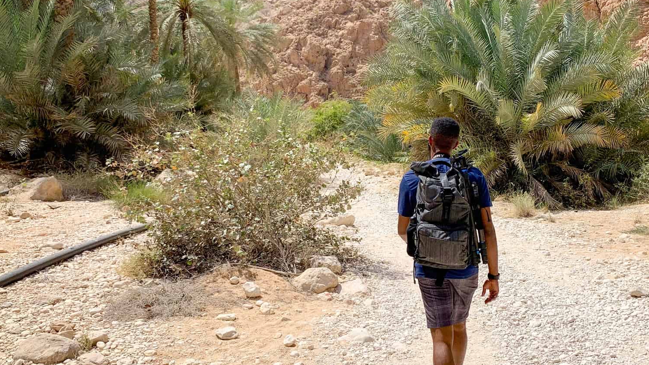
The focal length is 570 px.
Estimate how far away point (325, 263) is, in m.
5.301
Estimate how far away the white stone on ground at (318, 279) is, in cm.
492.2
